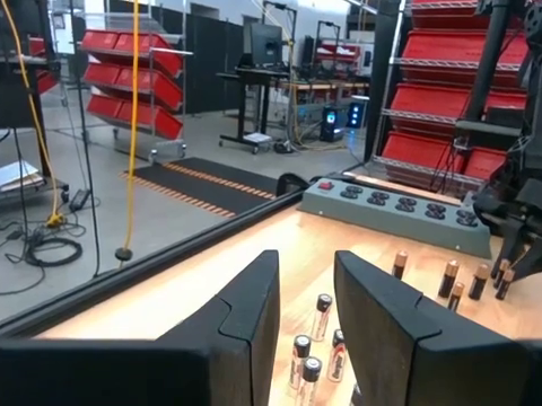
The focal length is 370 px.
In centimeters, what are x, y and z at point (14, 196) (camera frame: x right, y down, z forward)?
(-186.2, -4.5, 265.2)

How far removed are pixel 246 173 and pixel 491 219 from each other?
3.478 m

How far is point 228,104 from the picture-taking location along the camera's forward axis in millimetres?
5929

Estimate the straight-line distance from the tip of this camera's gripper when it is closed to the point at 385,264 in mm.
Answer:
473

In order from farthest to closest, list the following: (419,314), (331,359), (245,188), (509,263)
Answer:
1. (245,188)
2. (509,263)
3. (331,359)
4. (419,314)

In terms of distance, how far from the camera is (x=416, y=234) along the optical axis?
634 mm

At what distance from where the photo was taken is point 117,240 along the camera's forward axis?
2323 mm

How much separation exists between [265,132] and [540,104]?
5099mm

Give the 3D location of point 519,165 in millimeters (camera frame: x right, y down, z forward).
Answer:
(418, -64, 603)

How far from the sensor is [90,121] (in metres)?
4.800

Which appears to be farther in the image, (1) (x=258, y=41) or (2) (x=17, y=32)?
(1) (x=258, y=41)

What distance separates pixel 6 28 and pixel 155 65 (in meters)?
1.572

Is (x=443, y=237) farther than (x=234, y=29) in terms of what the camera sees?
No

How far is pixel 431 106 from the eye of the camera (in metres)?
2.589

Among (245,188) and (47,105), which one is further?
(47,105)

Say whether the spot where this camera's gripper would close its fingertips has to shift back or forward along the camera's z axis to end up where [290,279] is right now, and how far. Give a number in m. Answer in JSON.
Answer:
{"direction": "forward", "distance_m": 0.380}

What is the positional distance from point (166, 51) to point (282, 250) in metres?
3.664

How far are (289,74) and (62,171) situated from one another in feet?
9.710

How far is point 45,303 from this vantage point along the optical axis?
37.6 centimetres

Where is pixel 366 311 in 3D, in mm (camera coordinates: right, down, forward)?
(21, 24, 80)

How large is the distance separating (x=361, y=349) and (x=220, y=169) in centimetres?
398.9

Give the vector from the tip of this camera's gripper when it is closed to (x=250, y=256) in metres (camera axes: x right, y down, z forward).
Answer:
(-0.042, 0.059, 0.430)

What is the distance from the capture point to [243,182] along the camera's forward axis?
3653 mm

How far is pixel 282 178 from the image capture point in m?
0.829

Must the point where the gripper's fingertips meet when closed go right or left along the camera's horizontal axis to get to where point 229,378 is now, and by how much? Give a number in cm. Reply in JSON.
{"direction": "left", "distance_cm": 1.7}

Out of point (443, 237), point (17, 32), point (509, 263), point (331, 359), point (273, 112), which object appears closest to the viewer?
point (331, 359)

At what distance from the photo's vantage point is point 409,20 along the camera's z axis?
2.738 metres
